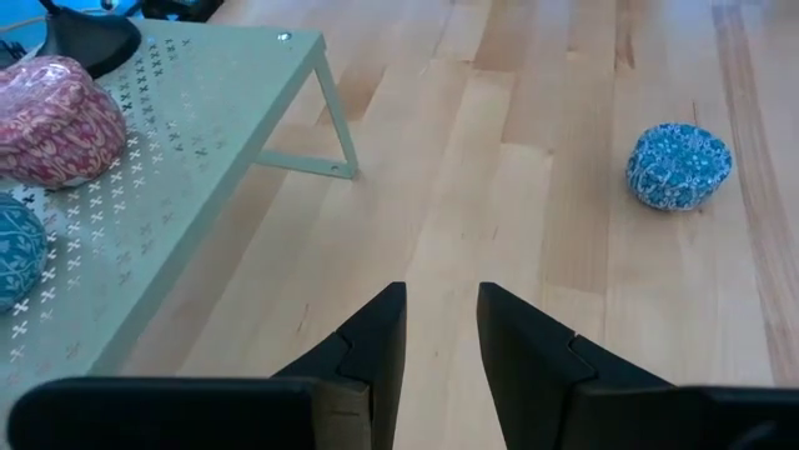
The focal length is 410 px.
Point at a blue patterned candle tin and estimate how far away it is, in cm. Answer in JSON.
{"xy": [681, 160], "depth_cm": 29.4}
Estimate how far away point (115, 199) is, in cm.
20.3
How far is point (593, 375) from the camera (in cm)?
6.0
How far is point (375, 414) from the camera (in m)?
0.061
